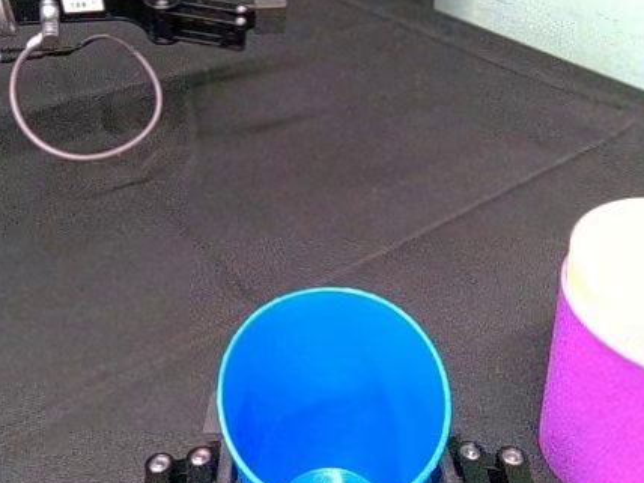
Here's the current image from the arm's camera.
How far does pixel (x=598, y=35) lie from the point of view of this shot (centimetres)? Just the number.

74

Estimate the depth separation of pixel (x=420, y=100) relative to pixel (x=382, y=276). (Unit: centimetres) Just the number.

14

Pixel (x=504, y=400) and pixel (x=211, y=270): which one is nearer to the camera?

pixel (x=504, y=400)

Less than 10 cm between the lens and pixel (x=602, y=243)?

no

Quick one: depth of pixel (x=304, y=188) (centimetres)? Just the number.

36

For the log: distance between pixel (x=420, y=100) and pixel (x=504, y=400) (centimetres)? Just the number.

26

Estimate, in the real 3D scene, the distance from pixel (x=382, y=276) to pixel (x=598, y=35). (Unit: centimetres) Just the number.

60

